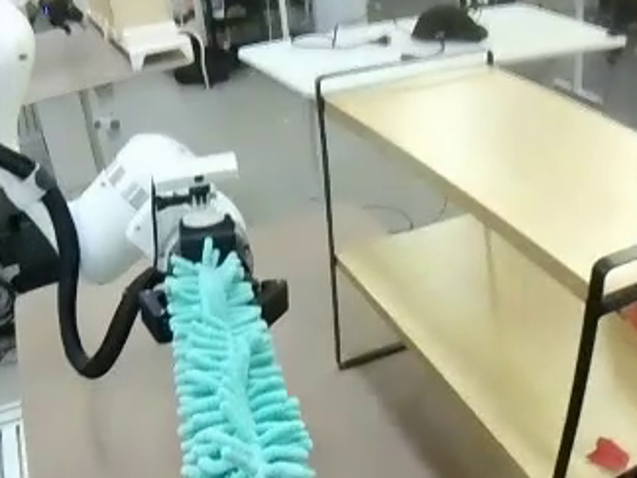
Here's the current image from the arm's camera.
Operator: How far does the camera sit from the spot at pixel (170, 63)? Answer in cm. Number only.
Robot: 220.1
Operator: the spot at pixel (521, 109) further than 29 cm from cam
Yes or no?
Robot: yes
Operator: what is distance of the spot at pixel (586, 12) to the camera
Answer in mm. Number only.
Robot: 4487
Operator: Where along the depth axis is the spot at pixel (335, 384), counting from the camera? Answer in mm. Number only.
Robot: 840
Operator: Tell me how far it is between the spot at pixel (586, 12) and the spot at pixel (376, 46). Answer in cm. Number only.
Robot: 301.7
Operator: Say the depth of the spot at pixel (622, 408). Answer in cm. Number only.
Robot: 54.0
